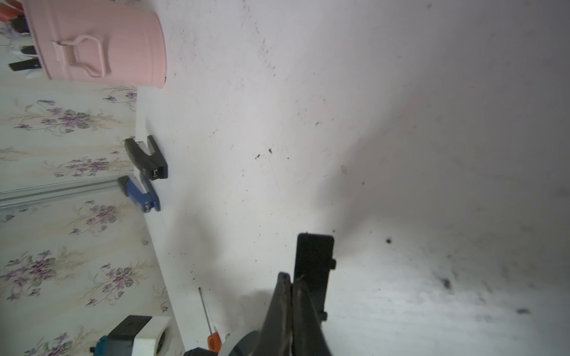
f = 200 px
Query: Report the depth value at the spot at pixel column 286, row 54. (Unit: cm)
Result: 12.4cm
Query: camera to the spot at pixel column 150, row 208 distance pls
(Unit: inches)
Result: 18.8in
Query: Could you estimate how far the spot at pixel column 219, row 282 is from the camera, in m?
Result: 0.287m
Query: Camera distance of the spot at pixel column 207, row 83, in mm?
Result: 203mm
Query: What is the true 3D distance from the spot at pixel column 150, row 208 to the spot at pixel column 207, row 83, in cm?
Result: 40.4cm
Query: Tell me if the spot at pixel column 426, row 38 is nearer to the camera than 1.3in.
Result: no
